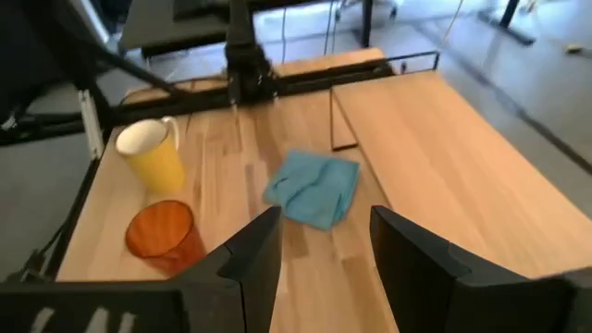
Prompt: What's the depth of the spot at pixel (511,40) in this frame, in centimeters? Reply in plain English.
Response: Depth: 261.5 centimeters.

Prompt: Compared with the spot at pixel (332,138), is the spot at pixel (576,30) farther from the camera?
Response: yes

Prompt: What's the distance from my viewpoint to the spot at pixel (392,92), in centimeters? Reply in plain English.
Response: The spot at pixel (392,92) sits about 51.3 centimeters away.

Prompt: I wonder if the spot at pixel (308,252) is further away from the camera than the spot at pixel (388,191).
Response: yes

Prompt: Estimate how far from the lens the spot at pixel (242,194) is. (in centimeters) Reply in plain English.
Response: I'd estimate 56.7 centimeters.

